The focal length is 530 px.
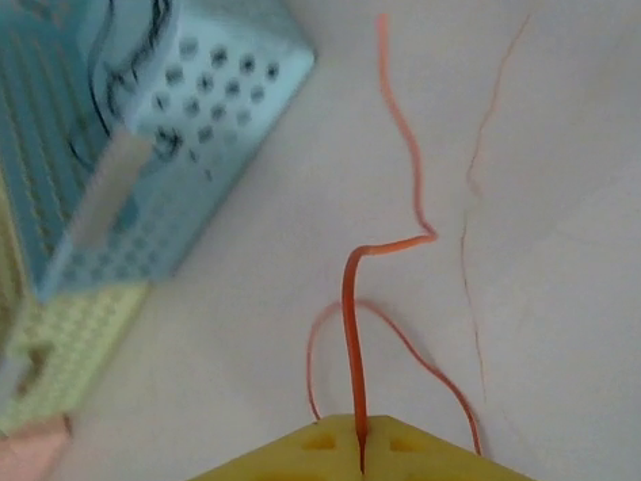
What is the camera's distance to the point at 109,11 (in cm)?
44.6

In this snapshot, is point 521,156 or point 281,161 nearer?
point 521,156

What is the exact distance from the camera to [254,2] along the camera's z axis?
0.256 meters

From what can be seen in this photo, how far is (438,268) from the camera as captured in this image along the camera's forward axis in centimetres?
21.6

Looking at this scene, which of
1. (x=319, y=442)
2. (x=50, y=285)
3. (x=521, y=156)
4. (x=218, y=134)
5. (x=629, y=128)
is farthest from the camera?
(x=50, y=285)

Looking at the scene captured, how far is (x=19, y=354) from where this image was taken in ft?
1.174

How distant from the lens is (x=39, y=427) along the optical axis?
48.1 centimetres

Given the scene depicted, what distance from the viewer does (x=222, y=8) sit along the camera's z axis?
0.227 m

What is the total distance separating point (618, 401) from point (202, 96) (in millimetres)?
208

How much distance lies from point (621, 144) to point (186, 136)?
0.190 m

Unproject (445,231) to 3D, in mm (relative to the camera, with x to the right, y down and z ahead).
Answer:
(51, -4, 214)

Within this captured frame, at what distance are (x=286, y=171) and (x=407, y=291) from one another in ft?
0.329

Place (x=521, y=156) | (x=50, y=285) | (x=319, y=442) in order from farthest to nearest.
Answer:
1. (x=50, y=285)
2. (x=521, y=156)
3. (x=319, y=442)

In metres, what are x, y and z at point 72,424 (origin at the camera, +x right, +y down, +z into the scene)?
(-0.226, 0.169, 0.497)

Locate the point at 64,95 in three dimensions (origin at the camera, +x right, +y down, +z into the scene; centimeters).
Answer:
(-20.4, -11.6, 44.0)

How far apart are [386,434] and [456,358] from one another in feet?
0.446

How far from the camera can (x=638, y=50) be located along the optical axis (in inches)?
6.42

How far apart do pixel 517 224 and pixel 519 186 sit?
1.4 centimetres

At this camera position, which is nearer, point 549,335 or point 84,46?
point 549,335

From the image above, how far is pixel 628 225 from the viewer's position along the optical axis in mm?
164

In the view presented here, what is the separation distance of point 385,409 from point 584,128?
5.58 inches

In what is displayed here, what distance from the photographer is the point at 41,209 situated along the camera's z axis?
0.359 meters

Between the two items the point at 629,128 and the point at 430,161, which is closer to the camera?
the point at 629,128
